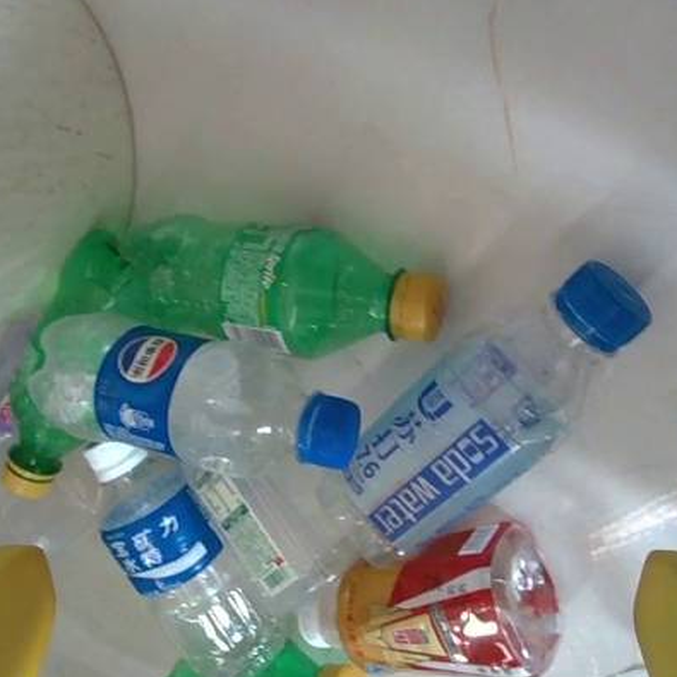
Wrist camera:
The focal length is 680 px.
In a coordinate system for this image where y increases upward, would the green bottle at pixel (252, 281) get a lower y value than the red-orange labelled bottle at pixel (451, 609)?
no

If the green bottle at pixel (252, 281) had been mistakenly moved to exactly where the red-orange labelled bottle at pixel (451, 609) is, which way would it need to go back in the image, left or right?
left

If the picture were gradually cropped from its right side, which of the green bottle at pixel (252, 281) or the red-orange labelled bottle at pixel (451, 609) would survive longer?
the green bottle

